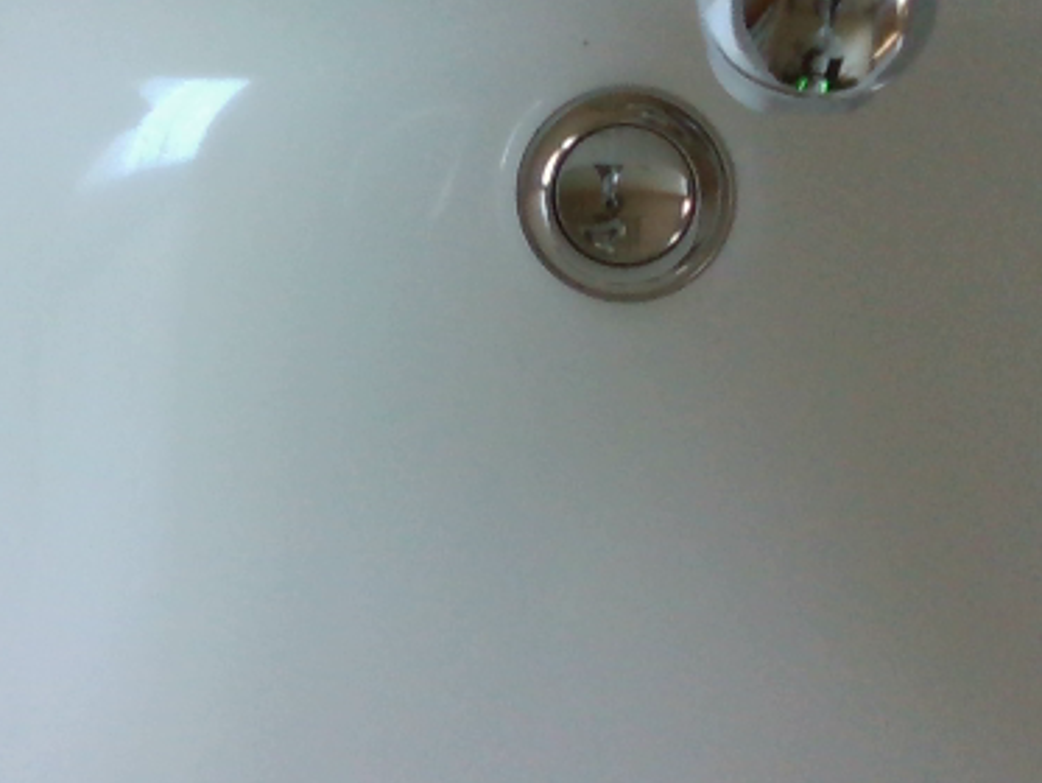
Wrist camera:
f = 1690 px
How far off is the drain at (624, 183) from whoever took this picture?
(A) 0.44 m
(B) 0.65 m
A
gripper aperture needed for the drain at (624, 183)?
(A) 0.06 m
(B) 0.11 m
A
